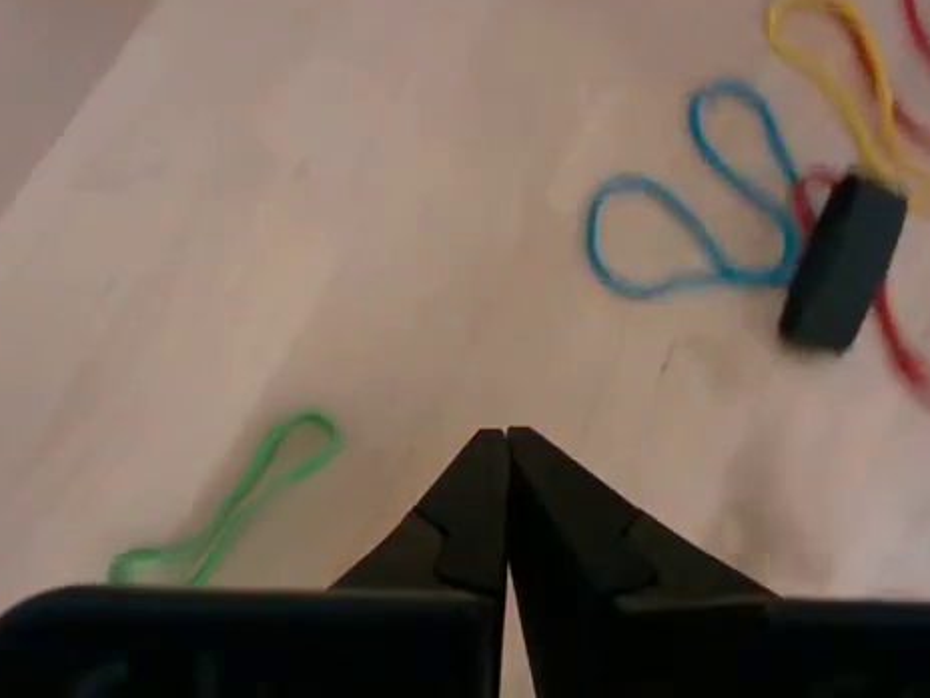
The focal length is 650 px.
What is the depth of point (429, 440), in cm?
19.8
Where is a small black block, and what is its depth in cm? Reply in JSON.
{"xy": [842, 269], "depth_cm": 20.5}
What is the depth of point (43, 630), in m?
0.036
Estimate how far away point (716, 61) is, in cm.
23.2
